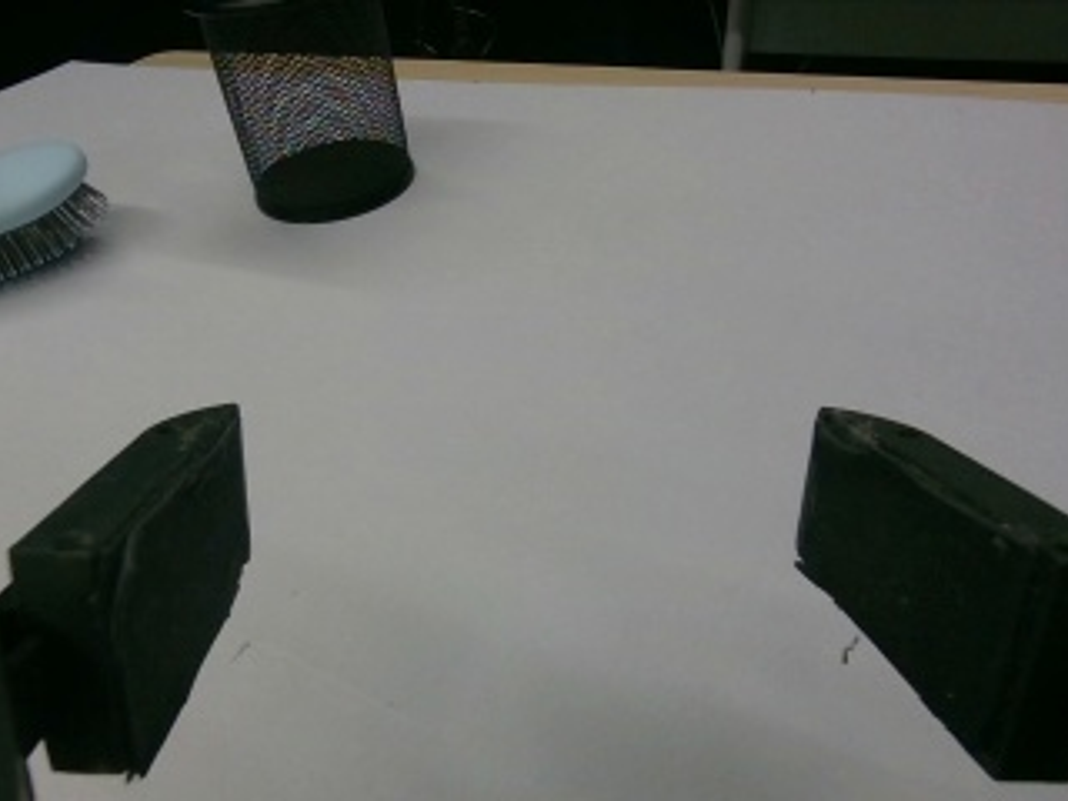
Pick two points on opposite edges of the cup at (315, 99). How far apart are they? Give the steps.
Physical size ~ 7.5 cm
Edge pixels: (232, 116), (396, 84)
Size in pixels = sqrt((396 - 232)**2 + (116 - 84)**2) = 167 px
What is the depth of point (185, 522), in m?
0.076
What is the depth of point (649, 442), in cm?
21.7
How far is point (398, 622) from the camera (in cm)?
18.3
